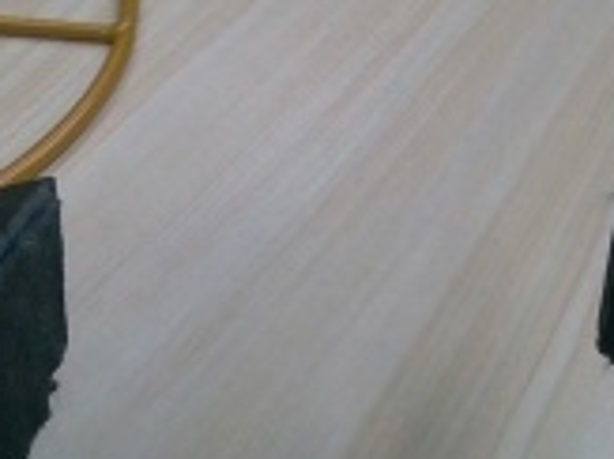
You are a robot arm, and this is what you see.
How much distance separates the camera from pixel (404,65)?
20.6 cm.

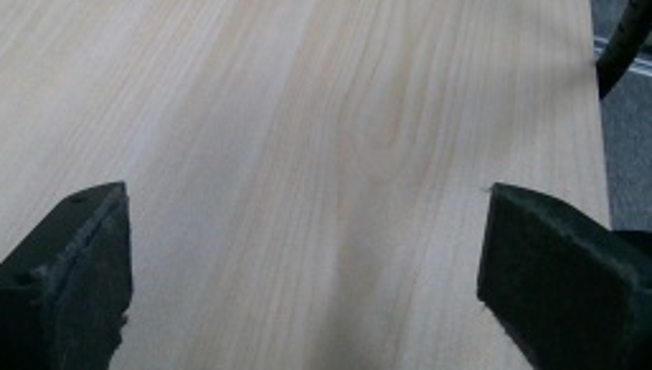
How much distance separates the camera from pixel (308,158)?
17.0 cm.

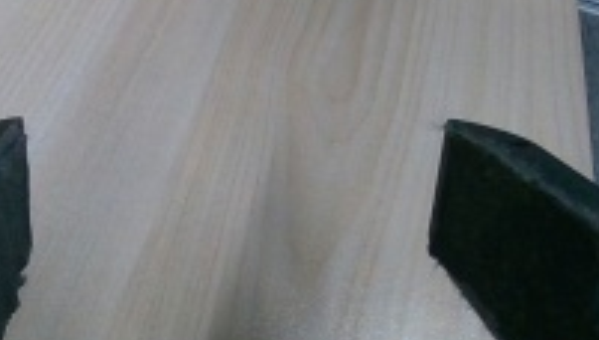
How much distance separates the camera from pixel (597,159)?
115.6 cm.

